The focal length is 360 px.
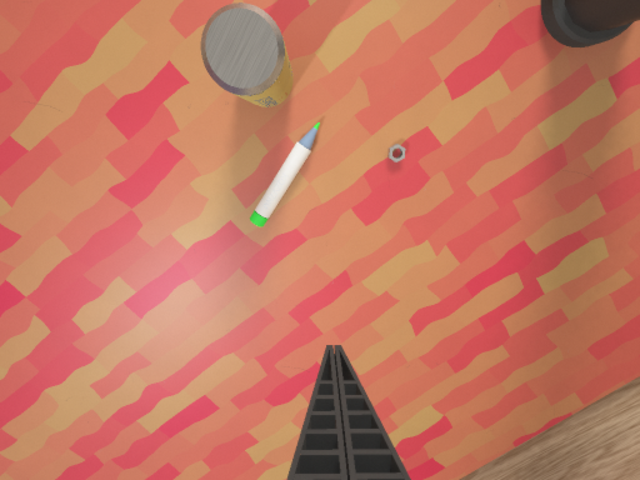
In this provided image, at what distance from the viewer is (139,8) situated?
32.9 centimetres

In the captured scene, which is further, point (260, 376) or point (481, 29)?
point (260, 376)

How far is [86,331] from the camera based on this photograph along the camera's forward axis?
42.6 cm

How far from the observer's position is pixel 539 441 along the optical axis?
55.5 centimetres

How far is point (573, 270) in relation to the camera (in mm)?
421

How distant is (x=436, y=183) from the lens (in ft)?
1.265

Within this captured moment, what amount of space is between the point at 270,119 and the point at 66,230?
0.254 metres

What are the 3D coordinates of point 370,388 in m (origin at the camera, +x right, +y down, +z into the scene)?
(0.066, 0.192, 0.462)

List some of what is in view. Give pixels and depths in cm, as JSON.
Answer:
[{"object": "nut", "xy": [401, 153], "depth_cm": 36.9}, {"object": "can", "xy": [246, 54], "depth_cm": 22.3}, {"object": "marker", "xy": [284, 178], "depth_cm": 36.2}]

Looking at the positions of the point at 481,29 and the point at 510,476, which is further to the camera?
the point at 510,476

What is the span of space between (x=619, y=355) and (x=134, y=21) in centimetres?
67.2

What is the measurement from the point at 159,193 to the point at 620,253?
0.528 meters

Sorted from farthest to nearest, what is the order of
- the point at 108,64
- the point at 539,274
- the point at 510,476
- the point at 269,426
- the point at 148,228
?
the point at 510,476
the point at 269,426
the point at 539,274
the point at 148,228
the point at 108,64

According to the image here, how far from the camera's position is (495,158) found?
379mm

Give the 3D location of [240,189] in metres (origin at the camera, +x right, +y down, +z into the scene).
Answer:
(-0.085, -0.054, 0.381)

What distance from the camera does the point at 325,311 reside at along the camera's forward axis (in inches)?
16.84

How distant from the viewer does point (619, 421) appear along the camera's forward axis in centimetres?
50.8

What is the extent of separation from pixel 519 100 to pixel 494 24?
7.7cm
